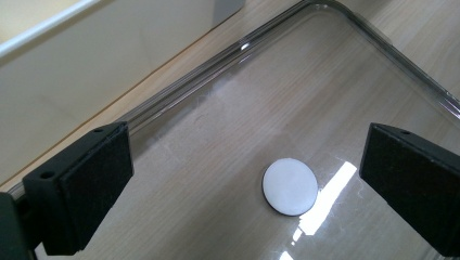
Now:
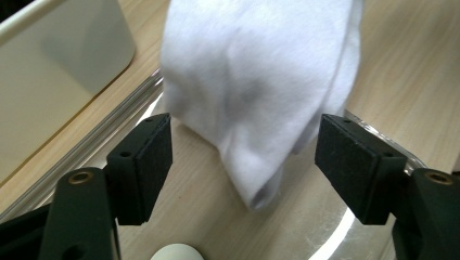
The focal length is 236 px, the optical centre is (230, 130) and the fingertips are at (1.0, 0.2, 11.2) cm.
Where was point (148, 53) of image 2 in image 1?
[254, 3]
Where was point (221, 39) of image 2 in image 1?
out of view
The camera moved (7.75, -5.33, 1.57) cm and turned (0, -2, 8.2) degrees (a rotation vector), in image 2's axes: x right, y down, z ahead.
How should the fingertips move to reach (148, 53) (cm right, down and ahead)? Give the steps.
In image 1: (254, 3)
Lens distortion: small
Without the rotation = (254, 3) rotated by (0, 2, -8.2) degrees = (244, 0)
Disparity in x = 244 - 148 = 96 px
Pixels from centre = 244 - 230 = 14 px
Depth = (focal length · move right - pixels from centre · move ahead) / disparity = (236 · 7.75 - 14 · 1.57) / 96 = (1829 - 21.98) / 96 = 1807.02 / 96 = 18.8 cm
Right of the camera = (x - centre x) · depth / focal length = (148 - 230) · 18.8 / 236 = -6.5 cm
Down from the camera = (y - centre y) · depth / focal length = (53 - 130) · 18.8 / 236 = -6.1 cm
Offset = (right, down, depth) - fingertips = (-6.5, -6.1, 18.8) - (1.0, 0.2, 11.2) = (-7.5, -6.3, 7.6) cm
If I closed now, would that point be between the fingertips? no
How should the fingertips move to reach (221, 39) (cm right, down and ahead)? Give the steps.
In image 1: out of view, so can't triangulate
Depth by eye ≈ 10.7 cm
Right of the camera = (x - centre x) · depth / focal length = (221 - 230) · 10.7 / 236 = -0.4 cm
Down from the camera = (y - centre y) · depth / focal length = (39 - 130) · 10.7 / 236 = -4.1 cm
Offset = (right, down, depth) - fingertips = (-0.4, -4.1, 10.7) - (1.0, 0.2, 11.2) = (-1.4, -4.3, -0.5) cm
If I closed now, would that point be between the fingertips? no
